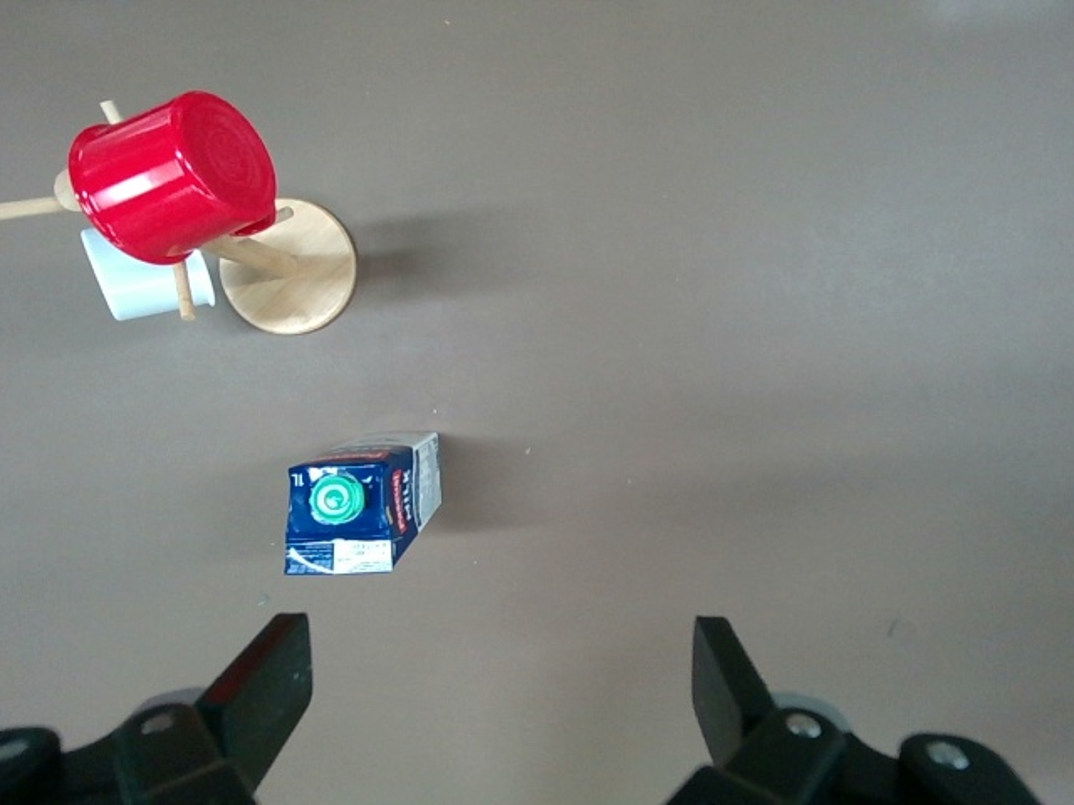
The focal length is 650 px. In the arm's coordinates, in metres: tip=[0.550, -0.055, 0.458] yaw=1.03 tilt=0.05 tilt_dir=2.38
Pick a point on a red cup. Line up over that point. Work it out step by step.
Red cup: at (177, 176)
Where the gripper would land: (528, 453)
Offset right in the image: about -0.159 m
Offset up in the image: about 0.172 m
Image right, in the arm's axes = (cos(yaw), sin(yaw)) = (cos(1.03), sin(1.03)) = (0.515, 0.857)
Image up, in the arm's axes = (-sin(yaw), cos(yaw)) = (-0.857, 0.515)
Move = offset right * image right + offset up * image up = -0.159 * (0.515, 0.857) + 0.172 * (-0.857, 0.515) = (-0.229, -0.048) m
Goal = tip + move = (0.550, -0.055) + (-0.229, -0.048) = (0.321, -0.103) m
Distance to move = sqrt((-0.229)^2 + (-0.048)^2) = 0.234 m
Already lined up (within 0.02 m)? 0.234 >= 0.02, so no
